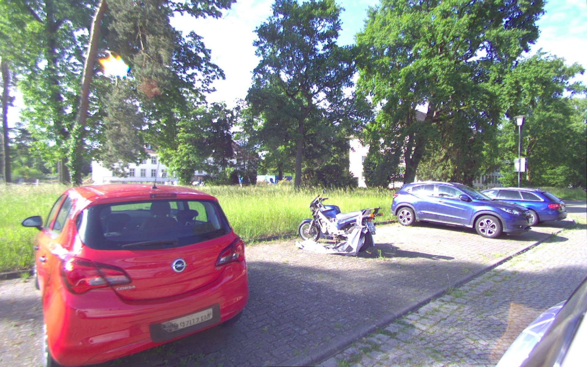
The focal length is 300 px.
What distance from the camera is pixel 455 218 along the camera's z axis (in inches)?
381

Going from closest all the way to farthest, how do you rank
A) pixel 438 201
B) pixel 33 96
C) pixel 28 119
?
pixel 438 201, pixel 33 96, pixel 28 119

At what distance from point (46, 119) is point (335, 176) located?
87.2 ft

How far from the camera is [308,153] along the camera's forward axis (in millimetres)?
33875

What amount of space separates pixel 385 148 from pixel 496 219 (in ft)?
97.8

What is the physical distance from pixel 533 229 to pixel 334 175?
81.9 ft

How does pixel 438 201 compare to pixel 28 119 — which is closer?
pixel 438 201

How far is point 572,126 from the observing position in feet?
160

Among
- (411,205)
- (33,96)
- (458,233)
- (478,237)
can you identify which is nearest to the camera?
(478,237)

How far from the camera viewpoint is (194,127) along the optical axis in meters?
51.1

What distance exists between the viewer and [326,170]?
35.3m

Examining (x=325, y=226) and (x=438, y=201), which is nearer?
(x=325, y=226)

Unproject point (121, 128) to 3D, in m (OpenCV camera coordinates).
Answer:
(-10.58, -3.09, 19.09)

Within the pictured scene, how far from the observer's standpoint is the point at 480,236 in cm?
879

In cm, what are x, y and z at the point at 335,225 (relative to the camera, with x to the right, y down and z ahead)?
(103, 99, 688)

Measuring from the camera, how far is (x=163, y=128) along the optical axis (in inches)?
1090

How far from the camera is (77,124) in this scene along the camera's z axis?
20378mm

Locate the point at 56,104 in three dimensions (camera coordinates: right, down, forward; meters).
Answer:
(-16.37, -5.12, 21.31)

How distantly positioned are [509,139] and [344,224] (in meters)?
62.7

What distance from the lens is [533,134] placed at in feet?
185

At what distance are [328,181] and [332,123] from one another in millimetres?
9272

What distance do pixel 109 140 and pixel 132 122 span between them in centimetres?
168

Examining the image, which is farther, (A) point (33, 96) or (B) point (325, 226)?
(A) point (33, 96)
